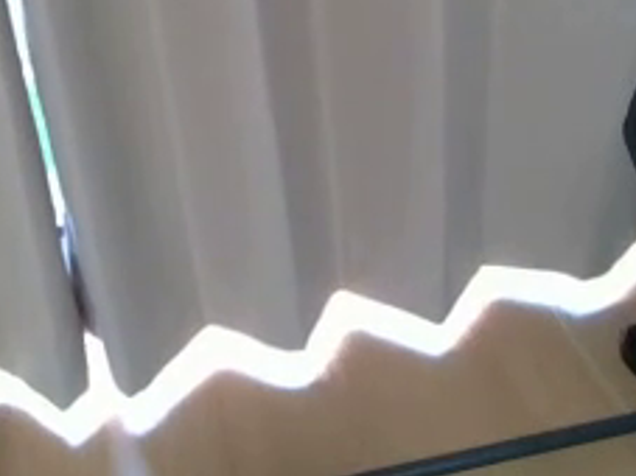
How far from the surface at [458, 60] is the surface at [441, 460]?
a: 64.0cm b: 39.2cm c: 24.0cm d: 14.7cm
b
How far away does the surface at [371, 354] sit from the point where this was shot?
a: 72.7cm b: 221.5cm c: 152.8cm d: 105.4cm
d
Between the surface at [231, 180] and the surface at [620, 315], which is further from where the shot was taken?
a: the surface at [620, 315] b: the surface at [231, 180]
a
quick q: the surface at [441, 460] under 150cm from the cam?
a: No b: Yes
b
Measure how far the surface at [620, 315] and the surface at [466, 21] are from each other.
a: 42.0cm b: 66.1cm c: 103.9cm
a
